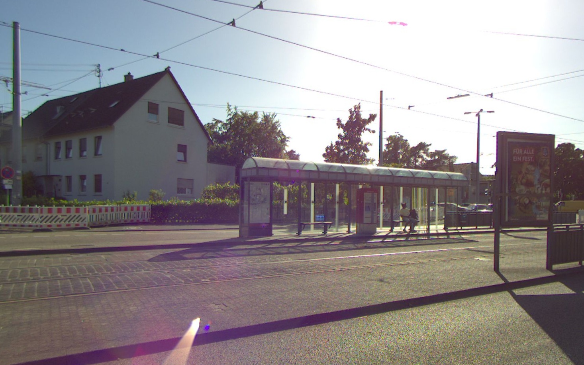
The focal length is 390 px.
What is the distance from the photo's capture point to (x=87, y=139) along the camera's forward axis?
29304mm

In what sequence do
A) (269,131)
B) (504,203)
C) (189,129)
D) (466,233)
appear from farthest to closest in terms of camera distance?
1. (269,131)
2. (189,129)
3. (466,233)
4. (504,203)

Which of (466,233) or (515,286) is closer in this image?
(515,286)

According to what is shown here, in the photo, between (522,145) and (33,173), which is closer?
(522,145)

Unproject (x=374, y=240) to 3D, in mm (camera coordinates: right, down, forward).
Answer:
(2984, 2060, 14345)

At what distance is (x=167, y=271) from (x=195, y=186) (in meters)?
27.2

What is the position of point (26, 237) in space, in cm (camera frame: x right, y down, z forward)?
(-936, 185, 1340)

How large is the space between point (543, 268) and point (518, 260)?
98cm

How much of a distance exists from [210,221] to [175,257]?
46.6 feet

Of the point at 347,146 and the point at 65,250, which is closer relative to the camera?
the point at 65,250

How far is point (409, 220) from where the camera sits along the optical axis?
1994 cm

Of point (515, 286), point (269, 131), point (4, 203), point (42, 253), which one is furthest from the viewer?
point (269, 131)

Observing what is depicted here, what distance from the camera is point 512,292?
6.78m

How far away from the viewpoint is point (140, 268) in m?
8.02

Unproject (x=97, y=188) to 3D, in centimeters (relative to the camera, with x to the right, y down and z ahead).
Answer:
(-1452, 43, 2862)

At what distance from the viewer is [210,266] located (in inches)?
327

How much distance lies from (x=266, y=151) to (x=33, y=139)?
3080 centimetres

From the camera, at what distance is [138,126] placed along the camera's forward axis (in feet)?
96.5

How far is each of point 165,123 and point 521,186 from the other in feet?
91.6

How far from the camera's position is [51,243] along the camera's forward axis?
11292mm

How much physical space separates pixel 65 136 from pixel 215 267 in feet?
93.3

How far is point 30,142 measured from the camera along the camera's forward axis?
34.1m

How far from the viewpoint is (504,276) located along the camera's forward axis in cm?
768
